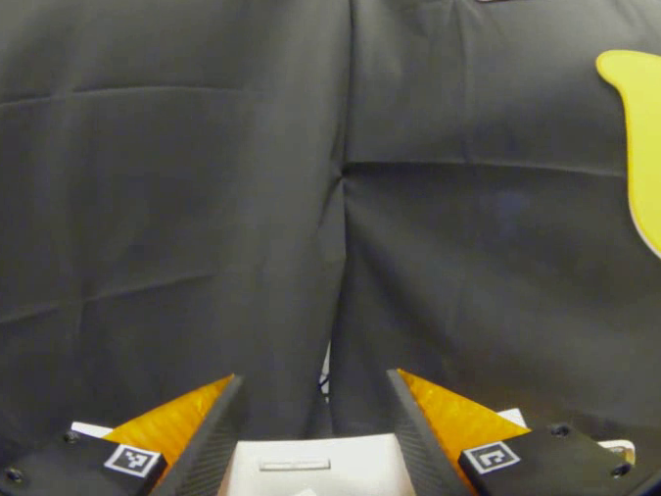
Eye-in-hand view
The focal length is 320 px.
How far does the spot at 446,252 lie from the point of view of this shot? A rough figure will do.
0.53 m.
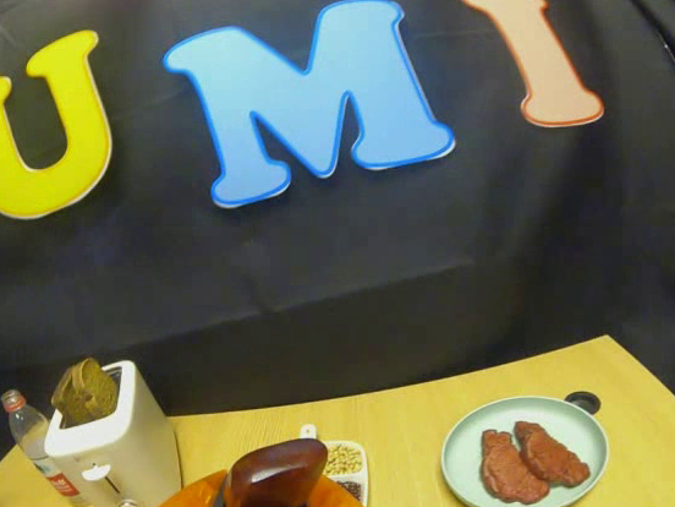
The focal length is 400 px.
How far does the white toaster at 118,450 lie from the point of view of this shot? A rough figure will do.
0.34 m.
